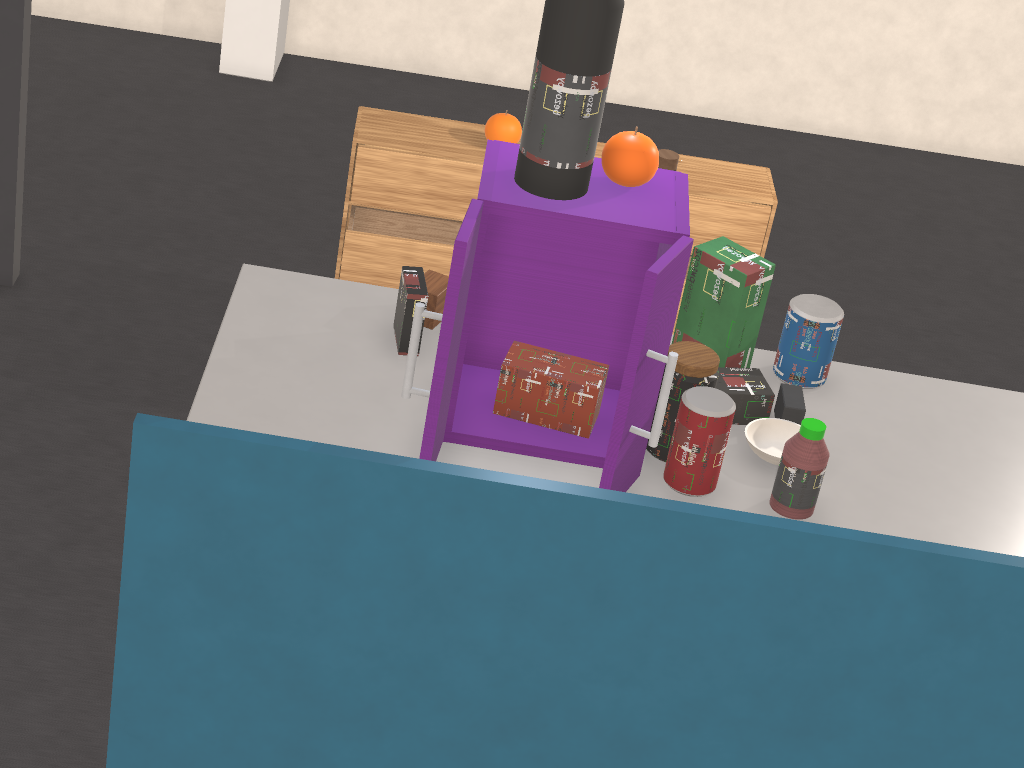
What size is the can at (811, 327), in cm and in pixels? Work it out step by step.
Real span ≈ 12.2 cm
Edge pixels: (796, 384), (820, 296)
Span in the image = sqrt((820 - 796)^2 + (384 - 296)^2) = 91 px
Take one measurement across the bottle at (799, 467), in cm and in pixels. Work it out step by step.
Real span ≈ 5.2 cm
Edge pixels: (780, 462), (823, 474)
Span in the image = sqrt((823 - 780)^2 + (474 - 462)^2) = 45 px
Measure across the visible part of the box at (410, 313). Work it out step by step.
Real span ≈ 11.5 cm
Edge pixels: (404, 354), (417, 267)
Span in the image = sqrt((417 - 404)^2 + (354 - 267)^2) = 88 px
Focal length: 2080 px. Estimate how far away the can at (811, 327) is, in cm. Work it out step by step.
Depth = focal length * real span / span in the image = 2080 * 12.2 / 91 = 278.9 cm
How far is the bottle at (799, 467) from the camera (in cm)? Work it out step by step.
Depth = focal length * real span / span in the image = 2080 * 5.2 / 45 = 240.4 cm
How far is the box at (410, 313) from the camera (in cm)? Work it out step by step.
Depth = focal length * real span / span in the image = 2080 * 11.5 / 88 = 271.8 cm
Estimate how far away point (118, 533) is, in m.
3.81
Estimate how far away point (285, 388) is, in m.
2.59
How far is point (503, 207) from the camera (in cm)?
237.8
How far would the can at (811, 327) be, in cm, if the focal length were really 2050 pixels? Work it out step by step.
Depth = focal length * real span / span in the image = 2050 * 12.2 / 91 = 274.8 cm
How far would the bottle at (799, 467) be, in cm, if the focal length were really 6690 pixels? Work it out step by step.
Depth = focal length * real span / span in the image = 6690 * 5.2 / 45 = 773.1 cm
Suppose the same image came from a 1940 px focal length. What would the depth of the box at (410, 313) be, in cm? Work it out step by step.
Depth = focal length * real span / span in the image = 1940 * 11.5 / 88 = 253.5 cm
